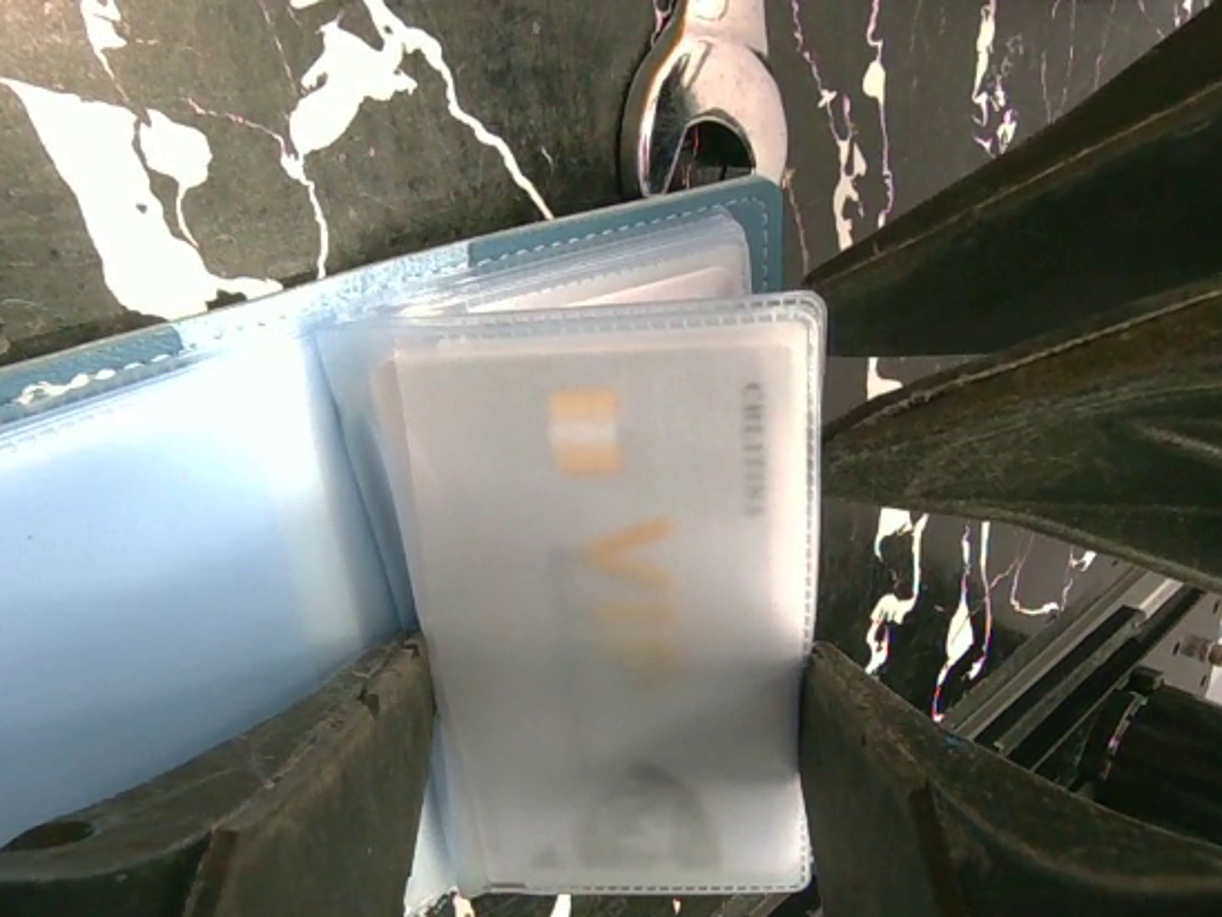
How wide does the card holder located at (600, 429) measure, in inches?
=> 2.2 in
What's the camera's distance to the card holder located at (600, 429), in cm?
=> 12.3 cm
